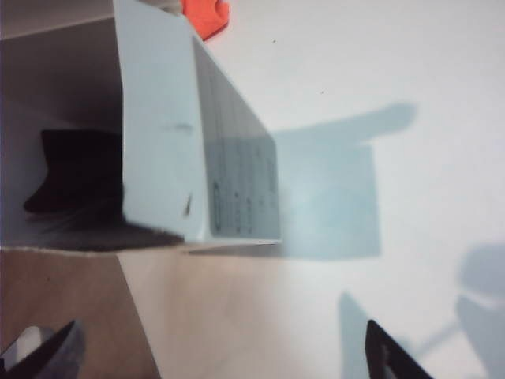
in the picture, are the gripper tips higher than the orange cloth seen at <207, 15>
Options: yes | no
no
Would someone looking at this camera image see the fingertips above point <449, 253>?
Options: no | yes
no
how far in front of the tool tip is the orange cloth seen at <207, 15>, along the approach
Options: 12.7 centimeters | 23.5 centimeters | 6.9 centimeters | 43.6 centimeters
43.6 centimeters
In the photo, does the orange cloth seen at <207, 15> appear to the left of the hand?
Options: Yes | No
Yes
